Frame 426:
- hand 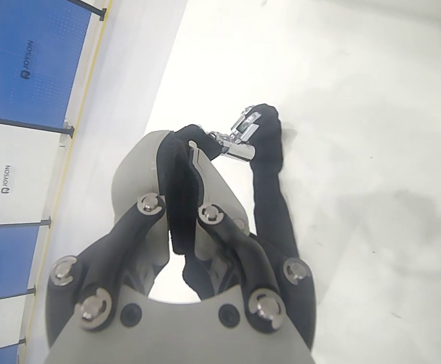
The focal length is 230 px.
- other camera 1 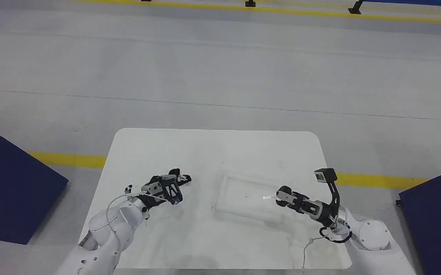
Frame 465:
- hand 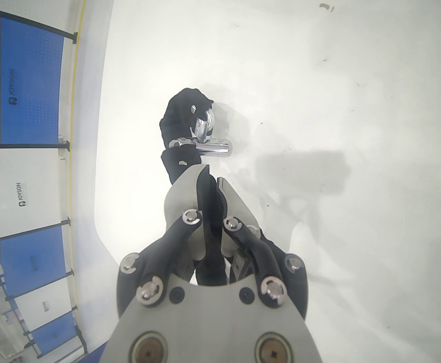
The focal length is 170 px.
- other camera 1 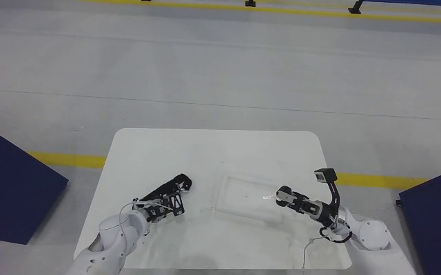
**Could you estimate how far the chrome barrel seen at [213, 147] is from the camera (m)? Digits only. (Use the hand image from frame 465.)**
0.17

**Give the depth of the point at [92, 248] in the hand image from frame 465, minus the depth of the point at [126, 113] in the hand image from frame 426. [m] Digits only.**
0.54

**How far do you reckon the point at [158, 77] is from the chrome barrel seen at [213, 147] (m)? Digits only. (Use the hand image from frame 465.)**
0.16

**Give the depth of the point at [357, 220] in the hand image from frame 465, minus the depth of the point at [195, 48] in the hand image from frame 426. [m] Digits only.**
-0.25

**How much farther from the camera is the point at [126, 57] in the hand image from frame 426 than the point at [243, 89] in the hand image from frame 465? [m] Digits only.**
1.67

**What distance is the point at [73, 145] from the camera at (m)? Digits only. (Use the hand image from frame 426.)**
2.60

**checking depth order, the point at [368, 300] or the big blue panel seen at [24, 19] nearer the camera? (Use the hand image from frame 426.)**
point at [368, 300]

